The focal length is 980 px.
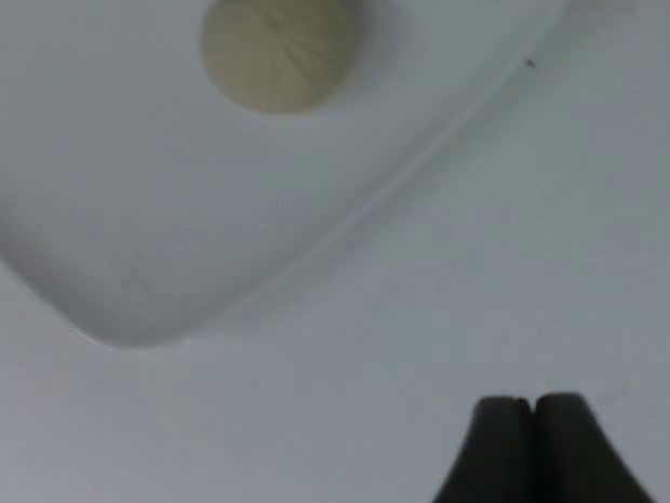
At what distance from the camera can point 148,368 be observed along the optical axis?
1.258 ft

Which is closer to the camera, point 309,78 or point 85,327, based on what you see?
point 309,78

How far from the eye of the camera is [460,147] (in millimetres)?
372

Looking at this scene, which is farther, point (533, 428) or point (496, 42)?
point (496, 42)

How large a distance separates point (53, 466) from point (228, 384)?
6.9 centimetres

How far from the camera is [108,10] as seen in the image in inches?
15.18

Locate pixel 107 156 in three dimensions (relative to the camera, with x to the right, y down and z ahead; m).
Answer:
(-0.084, -0.036, 0.384)

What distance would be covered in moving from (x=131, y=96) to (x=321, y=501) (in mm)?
167

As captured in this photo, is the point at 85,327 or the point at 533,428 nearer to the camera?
the point at 533,428

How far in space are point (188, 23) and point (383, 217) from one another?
10.4cm

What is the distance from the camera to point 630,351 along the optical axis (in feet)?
1.188

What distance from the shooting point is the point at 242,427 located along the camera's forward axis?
0.378m

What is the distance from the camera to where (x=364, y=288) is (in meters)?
0.375

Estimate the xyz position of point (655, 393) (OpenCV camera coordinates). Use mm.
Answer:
(121, 54, 361)

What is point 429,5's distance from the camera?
0.368 metres

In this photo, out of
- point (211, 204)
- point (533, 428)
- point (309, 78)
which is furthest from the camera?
point (211, 204)

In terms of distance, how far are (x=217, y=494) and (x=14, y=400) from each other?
8.2 centimetres

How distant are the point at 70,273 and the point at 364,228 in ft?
0.358

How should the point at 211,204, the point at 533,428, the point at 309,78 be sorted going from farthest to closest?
1. the point at 211,204
2. the point at 309,78
3. the point at 533,428

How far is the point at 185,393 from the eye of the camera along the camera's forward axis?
381 mm

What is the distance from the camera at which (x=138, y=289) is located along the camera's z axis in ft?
1.247

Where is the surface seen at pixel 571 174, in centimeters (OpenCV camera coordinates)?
(9.0, -2.9, 36.7)
